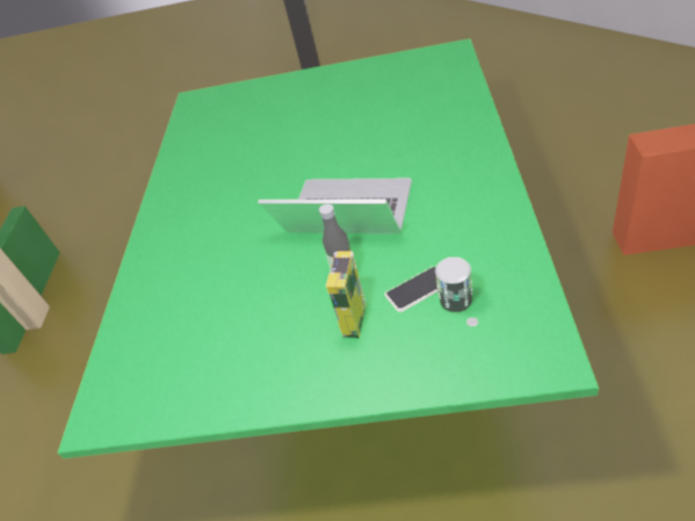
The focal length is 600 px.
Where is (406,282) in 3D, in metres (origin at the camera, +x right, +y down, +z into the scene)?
(0.139, 0.052, 1.412)

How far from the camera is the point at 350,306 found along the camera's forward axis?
4.139ft

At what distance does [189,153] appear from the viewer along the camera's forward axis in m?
1.993

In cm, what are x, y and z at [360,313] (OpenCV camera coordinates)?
(2.9, 11.9, 134.1)

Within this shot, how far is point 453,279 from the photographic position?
1258 millimetres

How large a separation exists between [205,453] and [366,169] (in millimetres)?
1168

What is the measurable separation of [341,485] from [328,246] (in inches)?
38.69

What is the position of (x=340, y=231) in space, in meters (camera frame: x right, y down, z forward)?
(-0.016, -0.065, 1.343)

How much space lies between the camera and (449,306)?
51.89 inches

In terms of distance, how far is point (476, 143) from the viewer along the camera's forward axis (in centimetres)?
174.2

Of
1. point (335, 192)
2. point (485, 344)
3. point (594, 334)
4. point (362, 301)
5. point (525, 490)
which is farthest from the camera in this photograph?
point (594, 334)

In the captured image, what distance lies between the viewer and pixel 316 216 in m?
1.487

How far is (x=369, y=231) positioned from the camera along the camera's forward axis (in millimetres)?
1549

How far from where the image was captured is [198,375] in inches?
53.12

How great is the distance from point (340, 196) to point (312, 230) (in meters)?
0.147

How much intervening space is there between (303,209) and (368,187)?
11.45 inches

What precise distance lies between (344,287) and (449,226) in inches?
17.13

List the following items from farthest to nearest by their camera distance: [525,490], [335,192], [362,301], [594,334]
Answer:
1. [594,334]
2. [525,490]
3. [335,192]
4. [362,301]

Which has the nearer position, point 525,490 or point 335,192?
point 335,192

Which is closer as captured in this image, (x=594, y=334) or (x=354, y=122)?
(x=354, y=122)

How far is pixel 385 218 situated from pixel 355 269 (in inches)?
8.16

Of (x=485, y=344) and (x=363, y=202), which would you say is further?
(x=363, y=202)

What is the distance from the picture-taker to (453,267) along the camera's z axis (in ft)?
4.201
